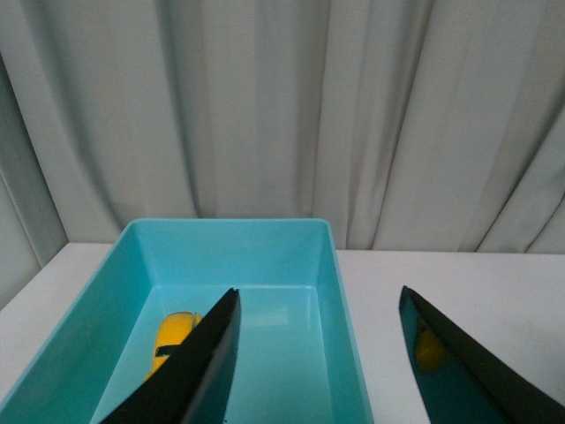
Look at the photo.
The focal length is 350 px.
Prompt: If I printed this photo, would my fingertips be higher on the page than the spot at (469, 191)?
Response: No.

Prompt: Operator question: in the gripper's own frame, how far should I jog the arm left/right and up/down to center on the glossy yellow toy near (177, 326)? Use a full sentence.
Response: The in-plane displacement from the gripper axis to the glossy yellow toy near (177, 326) amounts to 11.5 cm to the left and 20.5 cm down.

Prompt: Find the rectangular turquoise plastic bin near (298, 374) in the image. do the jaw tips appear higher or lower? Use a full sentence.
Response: In the image, the jaw tips appear higher than the rectangular turquoise plastic bin near (298, 374).

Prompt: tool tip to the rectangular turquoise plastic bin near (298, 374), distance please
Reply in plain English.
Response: Straight-line range from the fingertips to the rectangular turquoise plastic bin near (298, 374): 28.9 cm.

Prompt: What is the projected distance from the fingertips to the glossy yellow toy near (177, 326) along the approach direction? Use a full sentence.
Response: For the fingertips to be even with the glossy yellow toy near (177, 326), the arm must advance 17.6 cm.

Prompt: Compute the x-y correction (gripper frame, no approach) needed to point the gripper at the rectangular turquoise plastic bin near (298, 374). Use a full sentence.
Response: The alignment correction needed for the rectangular turquoise plastic bin near (298, 374) in gripper coordinates is 0.8 cm to the right and 24.7 cm down.

